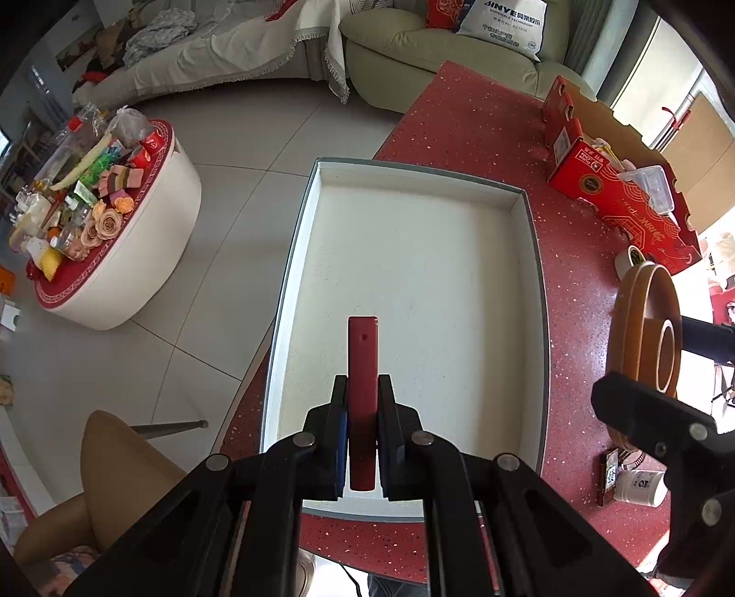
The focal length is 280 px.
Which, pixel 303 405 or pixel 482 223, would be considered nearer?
pixel 303 405

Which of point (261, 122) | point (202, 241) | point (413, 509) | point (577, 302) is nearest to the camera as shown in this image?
point (413, 509)

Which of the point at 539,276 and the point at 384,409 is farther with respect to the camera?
the point at 539,276

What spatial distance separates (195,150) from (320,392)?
1410 mm

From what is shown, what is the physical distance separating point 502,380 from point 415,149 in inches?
10.57

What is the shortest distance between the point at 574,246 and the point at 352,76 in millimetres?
1094

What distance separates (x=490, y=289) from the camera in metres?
0.23

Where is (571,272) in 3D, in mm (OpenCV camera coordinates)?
(232, -46, 246)

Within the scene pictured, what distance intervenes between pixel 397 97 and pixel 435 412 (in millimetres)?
1138

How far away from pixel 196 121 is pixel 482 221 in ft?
5.41

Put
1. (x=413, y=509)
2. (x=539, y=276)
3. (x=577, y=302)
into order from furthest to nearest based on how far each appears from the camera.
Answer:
(x=577, y=302), (x=539, y=276), (x=413, y=509)

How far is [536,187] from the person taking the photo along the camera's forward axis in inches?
10.96

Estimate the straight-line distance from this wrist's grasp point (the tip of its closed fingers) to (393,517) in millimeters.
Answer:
111

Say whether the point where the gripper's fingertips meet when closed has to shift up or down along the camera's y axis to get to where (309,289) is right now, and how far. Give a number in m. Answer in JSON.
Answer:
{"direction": "up", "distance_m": 0.055}

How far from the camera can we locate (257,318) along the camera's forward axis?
812mm

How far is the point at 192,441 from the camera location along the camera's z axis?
28.04 inches

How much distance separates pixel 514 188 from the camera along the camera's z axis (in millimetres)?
230

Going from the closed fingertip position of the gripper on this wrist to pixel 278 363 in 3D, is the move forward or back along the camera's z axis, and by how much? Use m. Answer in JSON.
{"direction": "forward", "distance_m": 0.080}

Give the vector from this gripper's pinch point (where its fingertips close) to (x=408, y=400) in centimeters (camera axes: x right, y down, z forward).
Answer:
(3.7, 3.2, 7.8)

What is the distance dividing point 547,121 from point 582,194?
16.8 centimetres

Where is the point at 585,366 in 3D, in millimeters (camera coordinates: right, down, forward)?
(230, 54, 217)

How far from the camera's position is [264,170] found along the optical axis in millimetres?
974

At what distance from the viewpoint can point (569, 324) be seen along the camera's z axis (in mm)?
230

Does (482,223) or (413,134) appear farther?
(413,134)

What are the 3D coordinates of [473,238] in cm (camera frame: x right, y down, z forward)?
(10.8, -7.2, 24.8)

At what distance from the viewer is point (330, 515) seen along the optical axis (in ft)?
0.50

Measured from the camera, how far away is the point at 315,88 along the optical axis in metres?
1.12
